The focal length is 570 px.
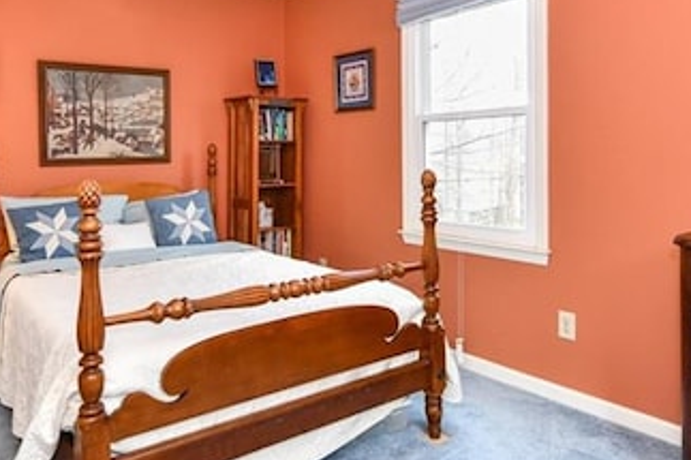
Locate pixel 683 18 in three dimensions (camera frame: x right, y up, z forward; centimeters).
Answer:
(142, 91, 240)

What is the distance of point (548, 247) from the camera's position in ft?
9.80

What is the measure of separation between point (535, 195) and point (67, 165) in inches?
115

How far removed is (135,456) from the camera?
5.78ft

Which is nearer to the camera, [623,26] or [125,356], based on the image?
[125,356]

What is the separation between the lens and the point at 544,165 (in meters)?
2.95

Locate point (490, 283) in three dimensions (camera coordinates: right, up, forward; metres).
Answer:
(0.80, -0.27, 3.30)

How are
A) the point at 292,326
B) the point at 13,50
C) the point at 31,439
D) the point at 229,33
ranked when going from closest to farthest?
the point at 31,439 → the point at 292,326 → the point at 13,50 → the point at 229,33

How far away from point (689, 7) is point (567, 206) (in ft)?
3.35

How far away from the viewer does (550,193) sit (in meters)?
2.95

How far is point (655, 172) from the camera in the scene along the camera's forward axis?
2572 mm

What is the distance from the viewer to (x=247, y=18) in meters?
4.34

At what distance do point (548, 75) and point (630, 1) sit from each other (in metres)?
0.49

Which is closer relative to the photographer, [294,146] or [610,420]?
[610,420]

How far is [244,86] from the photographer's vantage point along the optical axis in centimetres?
442

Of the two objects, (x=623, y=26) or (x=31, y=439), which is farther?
(x=623, y=26)

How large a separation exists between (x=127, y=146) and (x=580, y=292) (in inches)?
117

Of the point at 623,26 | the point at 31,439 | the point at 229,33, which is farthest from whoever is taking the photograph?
the point at 229,33

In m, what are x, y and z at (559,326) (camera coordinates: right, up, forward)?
(1.05, -0.45, 3.02)

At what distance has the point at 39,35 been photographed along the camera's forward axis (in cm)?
340

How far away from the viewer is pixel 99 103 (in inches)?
145

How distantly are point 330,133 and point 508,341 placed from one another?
1.92 m

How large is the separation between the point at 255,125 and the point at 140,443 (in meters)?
2.67
